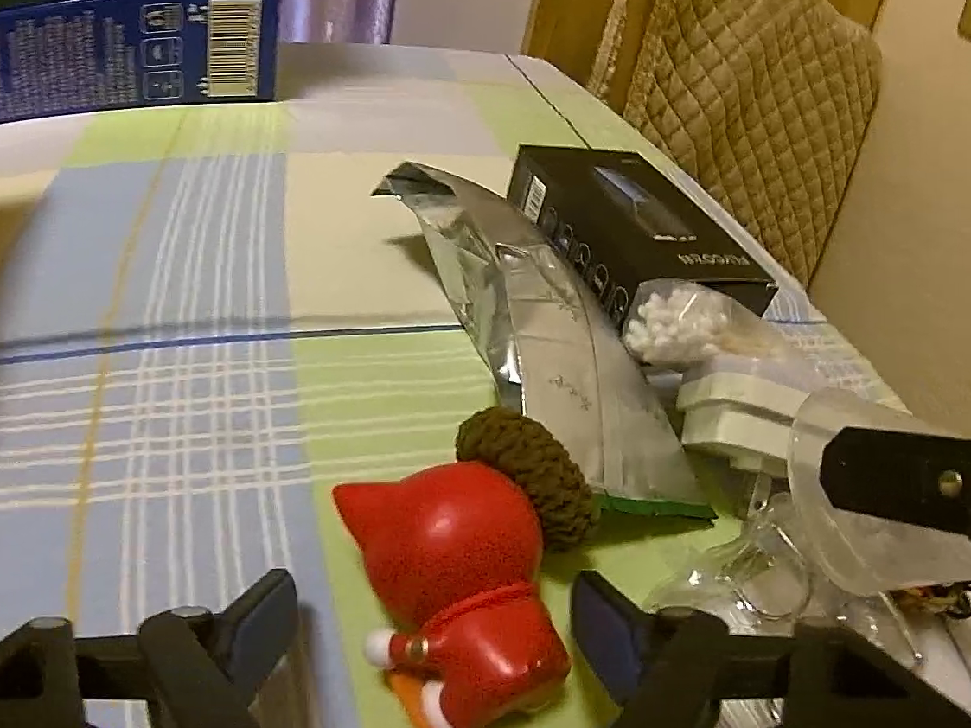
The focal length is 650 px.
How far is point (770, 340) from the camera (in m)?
0.210
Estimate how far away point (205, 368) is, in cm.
23.3
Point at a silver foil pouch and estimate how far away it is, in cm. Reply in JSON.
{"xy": [558, 362], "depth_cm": 20.1}
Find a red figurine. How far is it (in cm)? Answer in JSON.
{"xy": [453, 539], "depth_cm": 15.0}
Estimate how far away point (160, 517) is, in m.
0.186
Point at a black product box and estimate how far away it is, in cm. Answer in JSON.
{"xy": [607, 210], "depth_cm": 27.6}
